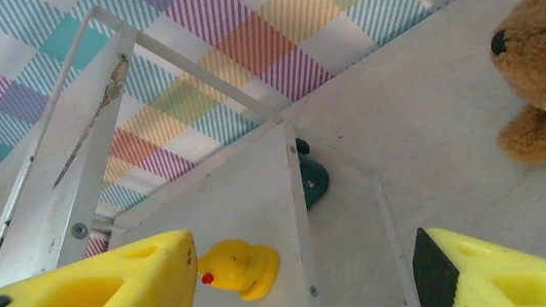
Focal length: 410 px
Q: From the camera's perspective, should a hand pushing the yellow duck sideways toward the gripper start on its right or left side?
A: Left.
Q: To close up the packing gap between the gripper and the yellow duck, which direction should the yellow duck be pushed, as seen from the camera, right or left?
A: Right.
